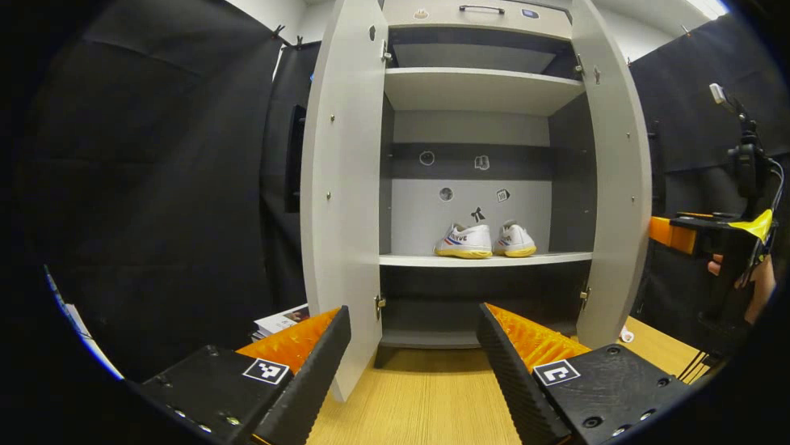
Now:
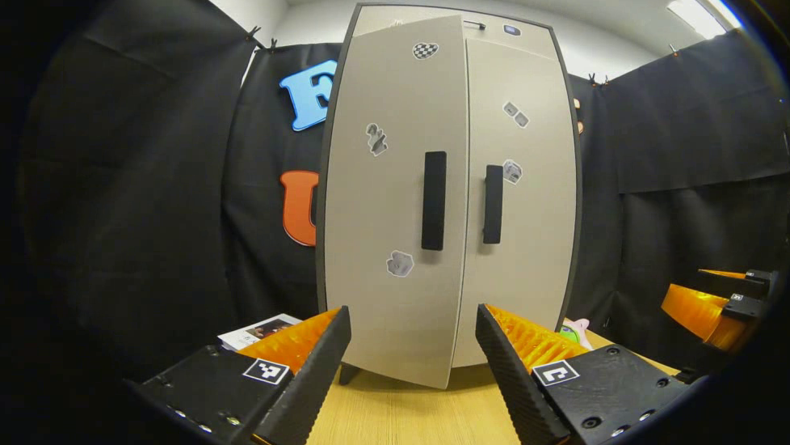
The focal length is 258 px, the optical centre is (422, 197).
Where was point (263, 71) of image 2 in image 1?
[292, 67]
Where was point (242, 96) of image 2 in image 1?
[274, 92]
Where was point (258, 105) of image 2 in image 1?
[290, 99]
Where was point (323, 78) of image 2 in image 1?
hidden
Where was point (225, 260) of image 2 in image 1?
[264, 250]
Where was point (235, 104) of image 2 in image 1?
[268, 100]
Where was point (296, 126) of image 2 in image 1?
hidden
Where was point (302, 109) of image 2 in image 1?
hidden
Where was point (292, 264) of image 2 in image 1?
hidden
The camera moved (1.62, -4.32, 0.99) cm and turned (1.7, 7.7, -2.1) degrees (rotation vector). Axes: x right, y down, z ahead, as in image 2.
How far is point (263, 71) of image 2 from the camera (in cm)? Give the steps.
Match in image 1: (292, 67)
Lens distortion: too large to triangulate
Estimated depth ≈ 103.9 cm
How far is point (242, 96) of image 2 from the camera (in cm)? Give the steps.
Match in image 1: (274, 92)
Lens distortion: too large to triangulate
Estimated depth ≈ 97.7 cm
